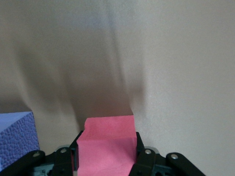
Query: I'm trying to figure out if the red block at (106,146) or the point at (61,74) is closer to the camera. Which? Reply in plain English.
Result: For the red block at (106,146) versus the point at (61,74), closer to the camera is the red block at (106,146).
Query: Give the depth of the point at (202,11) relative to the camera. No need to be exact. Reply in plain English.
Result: The distance from the camera to the point at (202,11) is 15 centimeters.
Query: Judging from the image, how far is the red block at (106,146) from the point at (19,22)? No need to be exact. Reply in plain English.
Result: Going straight from the red block at (106,146) to the point at (19,22) covers 16 centimeters.
